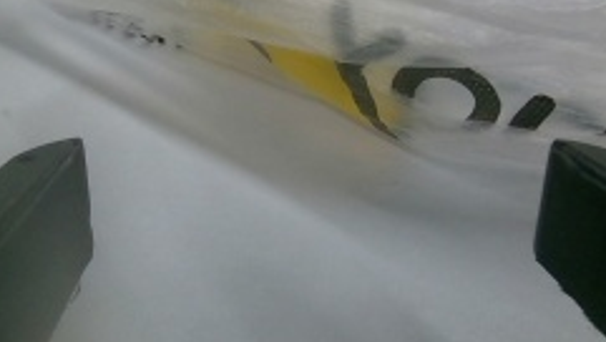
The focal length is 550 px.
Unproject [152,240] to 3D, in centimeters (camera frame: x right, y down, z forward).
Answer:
(-4.5, 2.0, 16.2)

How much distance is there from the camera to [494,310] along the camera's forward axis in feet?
0.471

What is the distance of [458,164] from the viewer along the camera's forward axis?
0.171 meters

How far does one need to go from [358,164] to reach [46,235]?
11.0 cm

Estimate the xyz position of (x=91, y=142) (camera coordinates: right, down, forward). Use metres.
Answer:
(-0.075, -0.010, 0.187)

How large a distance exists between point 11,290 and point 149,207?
10.1 centimetres

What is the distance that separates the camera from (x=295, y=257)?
0.511ft

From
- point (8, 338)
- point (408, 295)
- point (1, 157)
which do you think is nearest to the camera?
point (8, 338)

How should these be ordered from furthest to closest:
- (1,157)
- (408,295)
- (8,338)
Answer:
(1,157), (408,295), (8,338)

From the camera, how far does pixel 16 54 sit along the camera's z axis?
22.1 centimetres

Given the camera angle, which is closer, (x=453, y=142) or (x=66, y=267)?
(x=66, y=267)

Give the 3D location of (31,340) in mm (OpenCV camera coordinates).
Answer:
(-38, 24, 76)

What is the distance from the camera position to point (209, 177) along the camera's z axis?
0.573ft

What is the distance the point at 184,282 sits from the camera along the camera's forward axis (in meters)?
0.153

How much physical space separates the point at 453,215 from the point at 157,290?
0.086m

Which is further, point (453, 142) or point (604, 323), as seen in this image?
point (453, 142)

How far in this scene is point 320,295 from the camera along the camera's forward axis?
149 mm

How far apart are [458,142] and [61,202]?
0.114m

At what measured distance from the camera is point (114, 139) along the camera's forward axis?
0.188 m

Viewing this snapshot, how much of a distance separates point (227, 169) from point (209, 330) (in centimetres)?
5.3

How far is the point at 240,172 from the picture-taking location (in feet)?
0.575

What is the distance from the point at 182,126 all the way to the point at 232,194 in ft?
0.117
